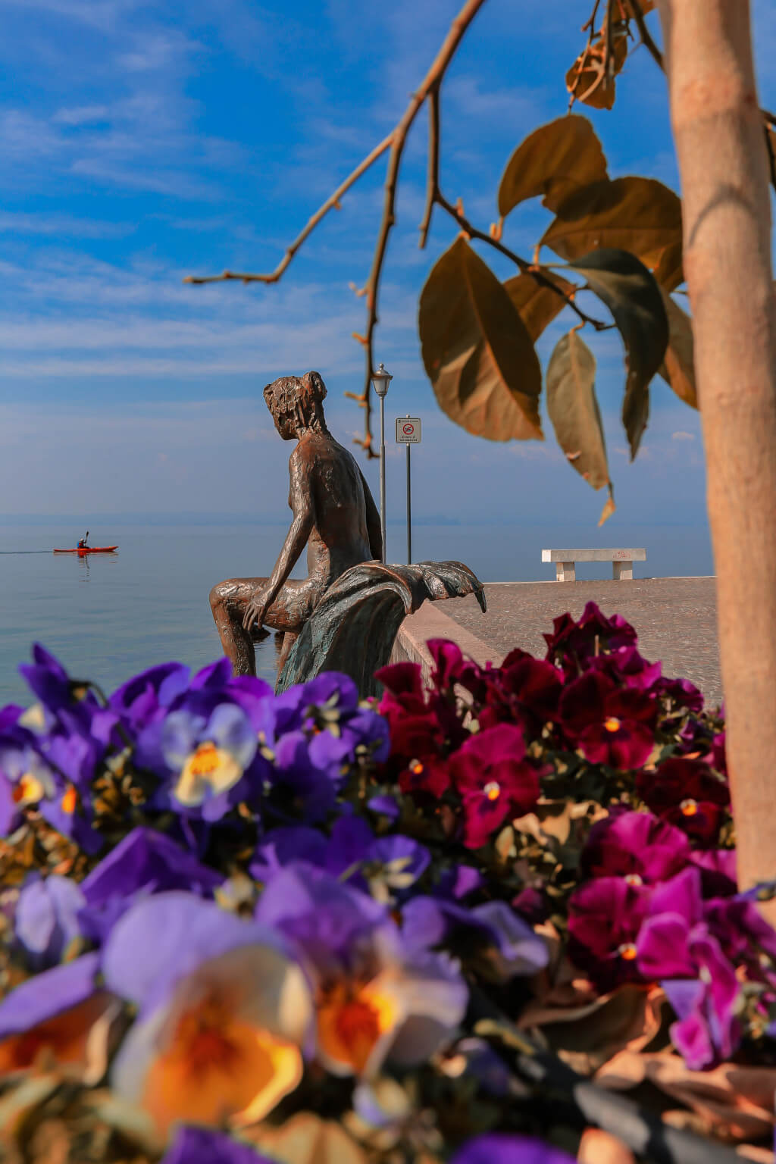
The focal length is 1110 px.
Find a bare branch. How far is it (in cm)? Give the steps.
Pixel: (308, 229)
Endpoints: (198, 283), (391, 141)
Apparent span = sqrt((391 - 198)^2 + (283 - 141)^2) = 240 px
Real span ≈ 12.6 cm
Distance = focal length * real span / apparent span = 1110 * 12.6 / 240 = 58.3 cm
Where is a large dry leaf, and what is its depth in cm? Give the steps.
Pixel: (632, 327)
Endpoints: (615, 251), (634, 455)
Apparent span = sqrt((634 - 615)^2 + (455 - 251)^2) = 205 px
Real span ≈ 10.3 cm
Distance = focal length * real span / apparent span = 1110 * 10.3 / 205 = 55.8 cm
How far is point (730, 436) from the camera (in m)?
0.525
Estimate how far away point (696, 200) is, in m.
0.531
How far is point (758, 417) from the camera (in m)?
0.522
